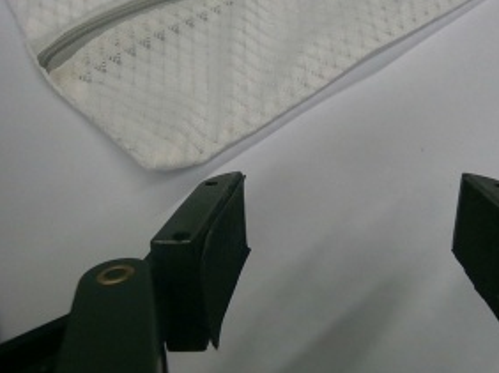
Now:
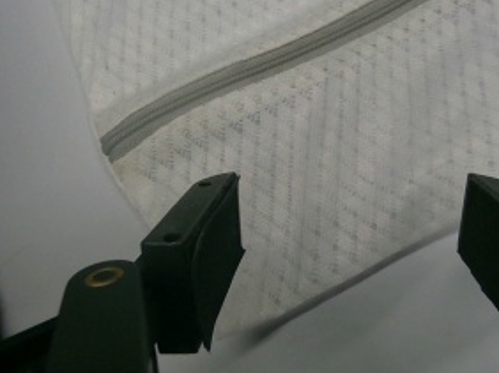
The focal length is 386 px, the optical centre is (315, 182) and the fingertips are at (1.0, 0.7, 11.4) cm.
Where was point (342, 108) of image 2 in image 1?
[246, 15]
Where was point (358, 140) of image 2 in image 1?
[260, 36]
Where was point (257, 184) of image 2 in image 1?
[181, 76]
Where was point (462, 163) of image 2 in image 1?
[340, 37]
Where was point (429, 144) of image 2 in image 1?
[314, 28]
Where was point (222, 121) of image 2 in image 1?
[146, 32]
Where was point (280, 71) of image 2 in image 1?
out of view
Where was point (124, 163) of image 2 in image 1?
[61, 71]
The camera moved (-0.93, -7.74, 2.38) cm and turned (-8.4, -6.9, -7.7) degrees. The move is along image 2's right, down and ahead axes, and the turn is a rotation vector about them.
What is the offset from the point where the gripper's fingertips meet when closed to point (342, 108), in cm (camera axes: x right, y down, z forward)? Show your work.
Match in image 1: (246, 15)
Lens distortion: small
Corrected for the turn = (246, 15) rotated by (8.4, 6.9, 7.7) degrees = (318, -60)
Parallax in y = -60 - 108 = -168 px
Pixels from centre = -60 - 182 = -242 px
Depth = (focal length × move down - pixels from centre × move ahead) / parallax = (386 × (-7.74) - (-242) × 2.38) / (-168) = (-2987.64 - (-575.96)) / (-168) = -2411.68 / (-168) = 14.4 cm
Right of the camera = (x - centre x) × depth / focal length = (342 - 315) × 14.4 / 386 = 1.0 cm
Down from the camera = (y - centre y) × depth / focal length = (108 - 182) × 14.4 / 386 = -2.8 cm
From the fingertips = (right, down, depth) - fingertips = (1.0, -2.8, 14.4) - (1.0, 0.7, 11.4) = (0.0, -3.5, 3.0) cm
Between the fingers? no
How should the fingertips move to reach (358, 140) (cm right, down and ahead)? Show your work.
Match in image 1: (260, 36)
Lens distortion: small
Corrected for the turn = (260, 36) rotated by (8.4, 6.9, 7.7) degrees = (330, -35)
Parallax in y = -35 - 140 = -175 px
Pixels from centre = -35 - 182 = -217 px
Depth = (focal length × move down - pixels from centre × move ahead) / parallax = (386 × (-7.74) - (-217) × 2.38) / (-175) = (-2987.64 - (-516.46)) / (-175) = -2471.18 / (-175) = 14.1 cm
Right of the camera = (x - centre x) × depth / focal length = (358 - 315) × 14.1 / 386 = 1.6 cm
Down from the camera = (y - centre y) × depth / focal length = (140 - 182) × 14.1 / 386 = -1.5 cm
From the fingertips = (right, down, depth) - fingertips = (1.6, -1.5, 14.1) - (1.0, 0.7, 11.4) = (0.6, -2.2, 2.7) cm
Between the fingers? no
